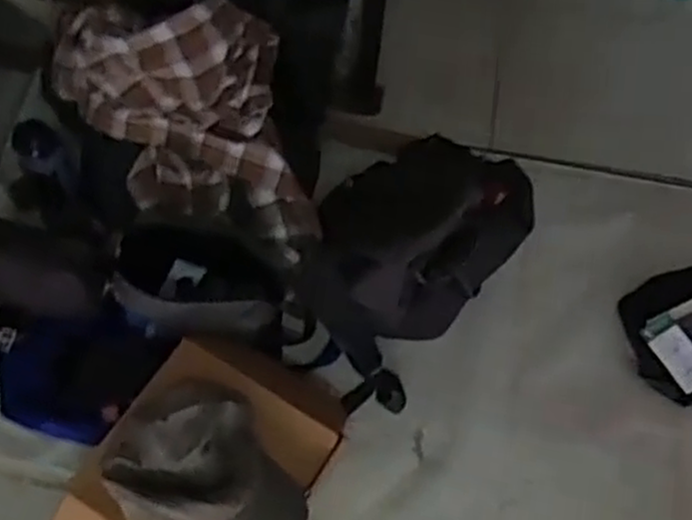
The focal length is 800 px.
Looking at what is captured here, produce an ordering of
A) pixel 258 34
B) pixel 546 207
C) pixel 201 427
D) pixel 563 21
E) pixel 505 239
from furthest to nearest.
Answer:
pixel 563 21 → pixel 546 207 → pixel 258 34 → pixel 505 239 → pixel 201 427

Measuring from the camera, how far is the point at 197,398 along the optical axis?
102.2 cm

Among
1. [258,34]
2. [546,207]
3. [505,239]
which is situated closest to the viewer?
[505,239]

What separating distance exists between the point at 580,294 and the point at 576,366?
0.13 meters

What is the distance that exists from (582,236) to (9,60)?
3.759ft

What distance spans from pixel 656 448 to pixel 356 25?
0.80 m

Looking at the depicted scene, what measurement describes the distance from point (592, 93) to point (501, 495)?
0.93 m

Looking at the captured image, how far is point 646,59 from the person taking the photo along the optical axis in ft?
5.42

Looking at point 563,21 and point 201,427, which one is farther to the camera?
point 563,21

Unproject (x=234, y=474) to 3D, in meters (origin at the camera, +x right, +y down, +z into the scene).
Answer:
(-0.136, 0.261, 0.962)

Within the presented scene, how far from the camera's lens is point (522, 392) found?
3.993ft

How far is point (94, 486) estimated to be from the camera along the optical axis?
0.98 meters

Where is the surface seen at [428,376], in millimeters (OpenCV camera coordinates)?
(125, 176, 1209)

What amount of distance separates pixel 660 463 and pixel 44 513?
2.848 ft

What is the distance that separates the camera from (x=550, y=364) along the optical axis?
4.110ft

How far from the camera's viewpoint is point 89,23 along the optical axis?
119.4cm

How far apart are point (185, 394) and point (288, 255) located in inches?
12.19

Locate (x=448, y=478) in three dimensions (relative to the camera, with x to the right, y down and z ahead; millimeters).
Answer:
(145, 309, 1129)

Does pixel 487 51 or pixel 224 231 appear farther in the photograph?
pixel 487 51

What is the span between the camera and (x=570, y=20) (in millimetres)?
1638

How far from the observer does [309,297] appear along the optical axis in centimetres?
115.6

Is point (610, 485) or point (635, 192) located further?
point (635, 192)

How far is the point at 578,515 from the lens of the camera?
111.5 cm
